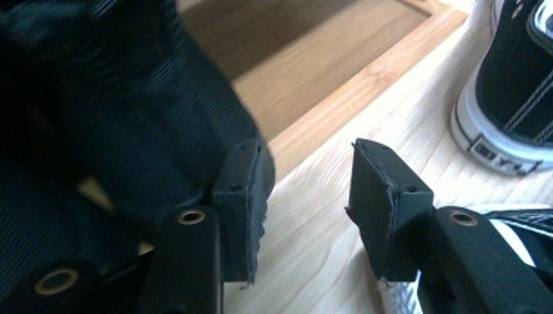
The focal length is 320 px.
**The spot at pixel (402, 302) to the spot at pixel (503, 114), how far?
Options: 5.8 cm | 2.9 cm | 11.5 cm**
11.5 cm

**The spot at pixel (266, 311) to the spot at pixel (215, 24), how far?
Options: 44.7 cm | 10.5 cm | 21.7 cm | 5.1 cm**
21.7 cm

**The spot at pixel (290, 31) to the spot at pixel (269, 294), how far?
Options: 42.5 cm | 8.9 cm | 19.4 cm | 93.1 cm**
19.4 cm

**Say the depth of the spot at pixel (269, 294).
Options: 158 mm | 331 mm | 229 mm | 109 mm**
158 mm

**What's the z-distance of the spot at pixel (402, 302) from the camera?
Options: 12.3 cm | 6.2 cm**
12.3 cm

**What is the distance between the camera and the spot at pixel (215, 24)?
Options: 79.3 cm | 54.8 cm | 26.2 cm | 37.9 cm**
26.2 cm

